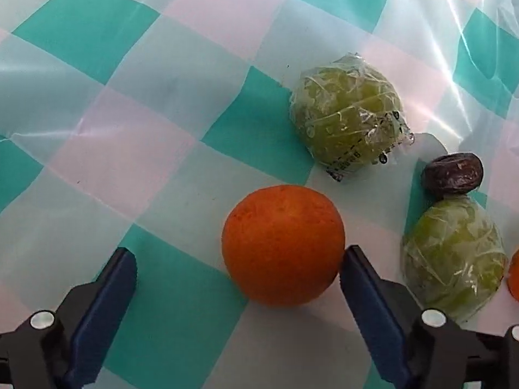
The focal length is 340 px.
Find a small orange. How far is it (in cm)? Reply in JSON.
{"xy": [284, 232], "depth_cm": 10.4}
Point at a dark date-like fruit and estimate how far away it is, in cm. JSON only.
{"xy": [457, 173], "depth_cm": 14.3}
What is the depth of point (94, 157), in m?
0.15
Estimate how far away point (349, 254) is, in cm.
10.7
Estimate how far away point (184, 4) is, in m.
0.17
